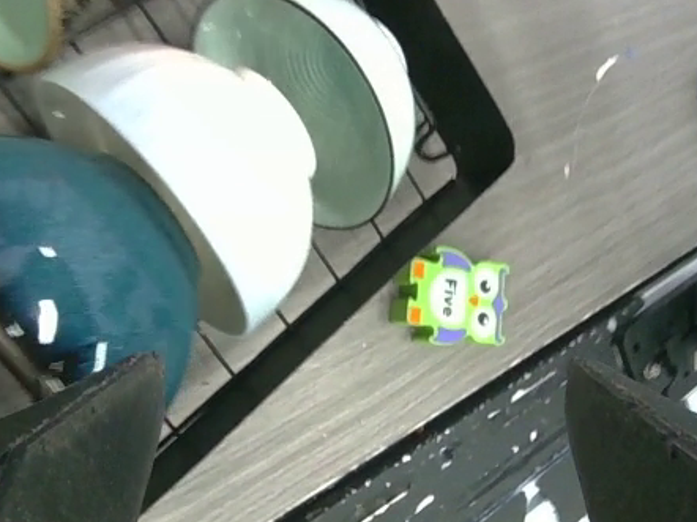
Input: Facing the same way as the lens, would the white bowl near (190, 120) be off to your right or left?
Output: Left
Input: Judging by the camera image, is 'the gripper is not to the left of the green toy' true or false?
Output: False
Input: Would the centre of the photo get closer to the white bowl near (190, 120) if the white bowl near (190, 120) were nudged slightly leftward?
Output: No
